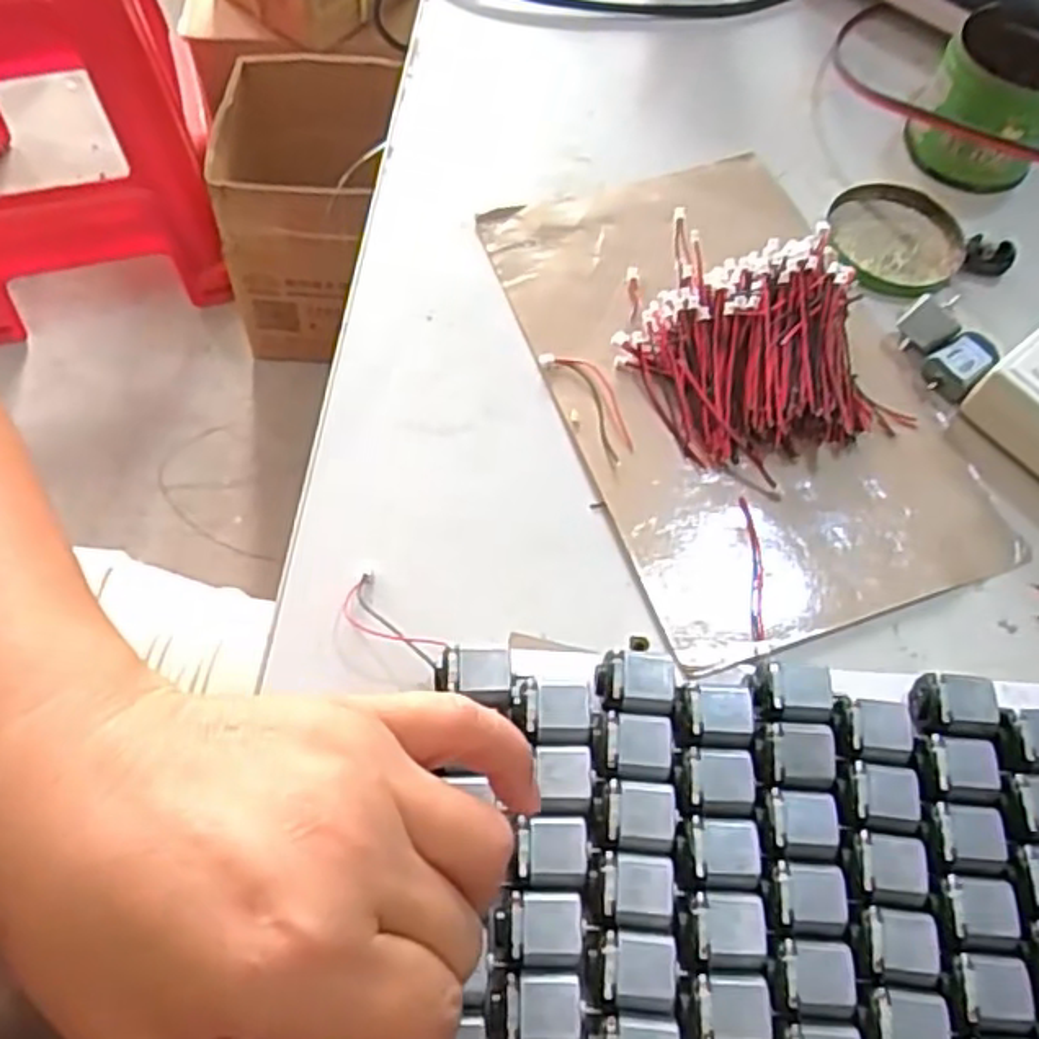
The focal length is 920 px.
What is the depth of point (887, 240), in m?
0.38
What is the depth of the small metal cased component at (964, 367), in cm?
34.8
